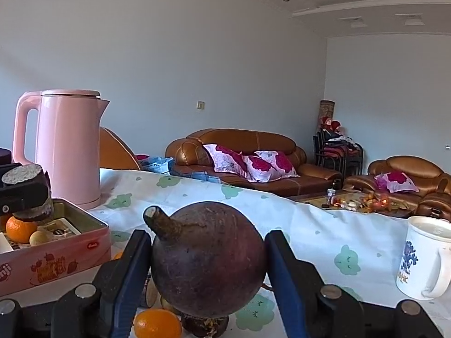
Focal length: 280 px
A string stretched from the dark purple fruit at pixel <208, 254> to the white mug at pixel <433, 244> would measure 32.7 cm.
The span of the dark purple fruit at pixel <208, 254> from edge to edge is 4.3 cm.
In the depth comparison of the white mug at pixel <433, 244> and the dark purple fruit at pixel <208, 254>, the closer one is the dark purple fruit.
